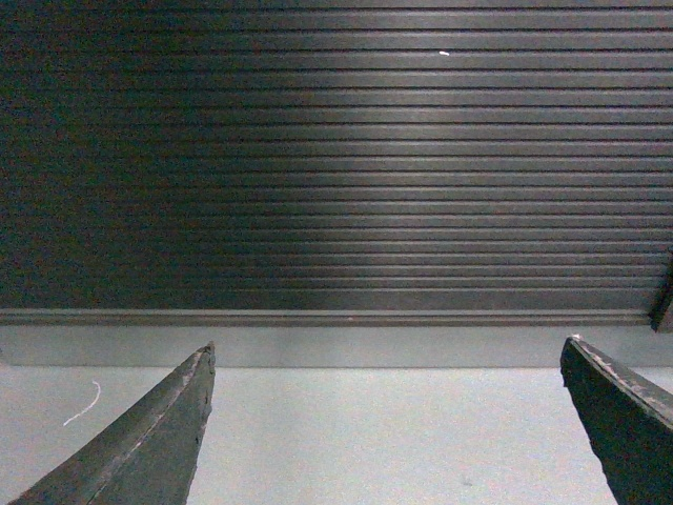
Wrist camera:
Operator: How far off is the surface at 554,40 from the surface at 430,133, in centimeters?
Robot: approximately 17.9 cm
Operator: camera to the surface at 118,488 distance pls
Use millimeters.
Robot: approximately 65 mm
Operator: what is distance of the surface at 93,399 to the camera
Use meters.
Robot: approximately 0.812 m
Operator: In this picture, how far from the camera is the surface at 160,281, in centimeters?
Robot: approximately 69.4 cm
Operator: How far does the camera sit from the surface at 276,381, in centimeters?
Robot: approximately 85.2 cm
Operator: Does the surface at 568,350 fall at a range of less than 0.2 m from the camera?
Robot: yes
